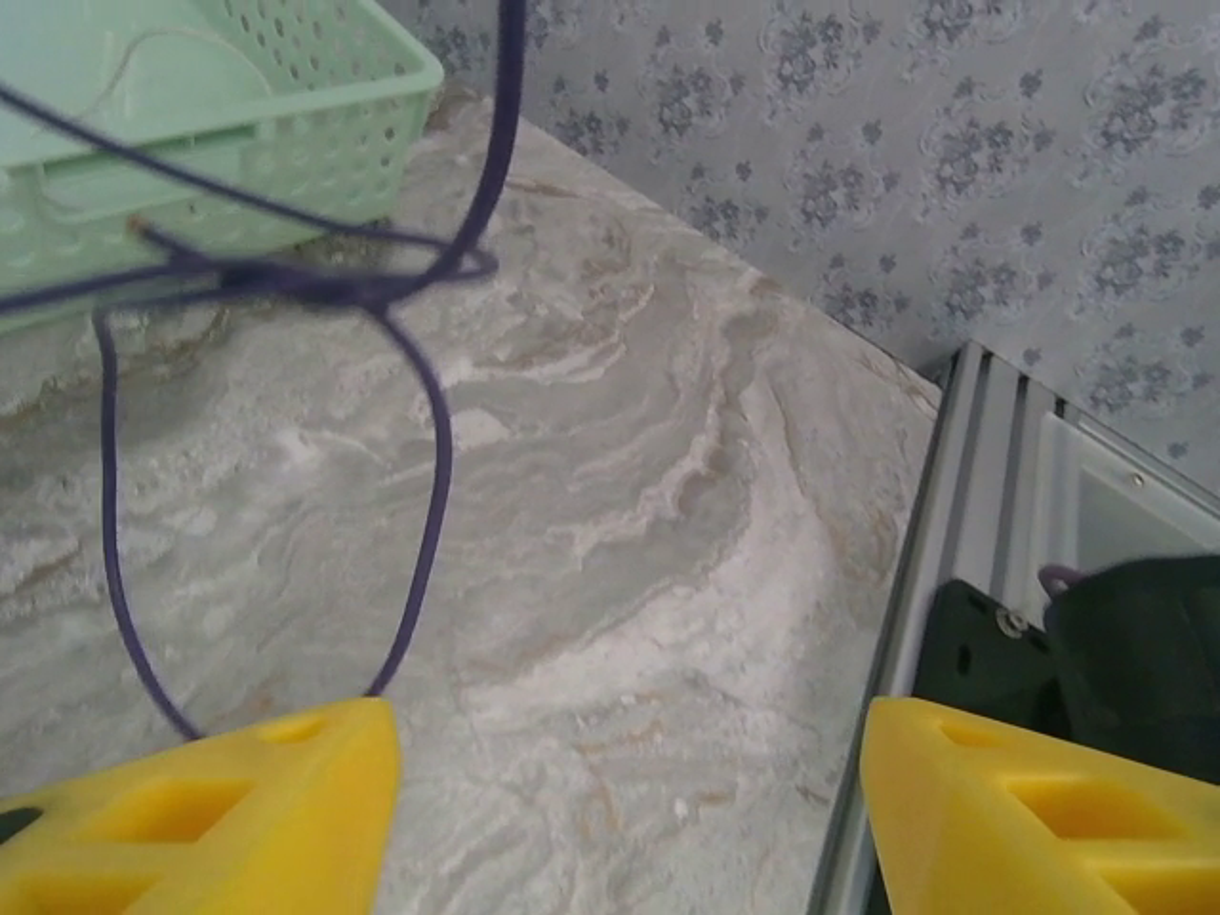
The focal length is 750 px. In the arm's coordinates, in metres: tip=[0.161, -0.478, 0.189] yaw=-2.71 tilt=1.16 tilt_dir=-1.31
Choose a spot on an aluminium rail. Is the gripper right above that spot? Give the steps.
Aluminium rail: pixel (954, 572)
Spot straight below the gripper: below the image
Error right in the image ~ 0.237 m
Error up in the image ~ 0.163 m
Image right, in the arm's axes = (cos(yaw), sin(yaw)) = (cos(-2.71), sin(-2.71)) = (-0.908, -0.418)
Image up, in the arm's axes = (-sin(yaw), cos(yaw)) = (0.418, -0.908)
Move = error right * image right + error up * image up = 0.237 * (-0.908, -0.418) + 0.163 * (0.418, -0.908) = (-0.147, -0.247) m
New position = tip + move = (0.161, -0.478) + (-0.147, -0.247) = (0.014, -0.725) m
Distance to move = sqrt((-0.147)**2 + (-0.247)**2) = 0.287 m
Lined up (within 0.02 m)? 0.287 >= 0.02, so no
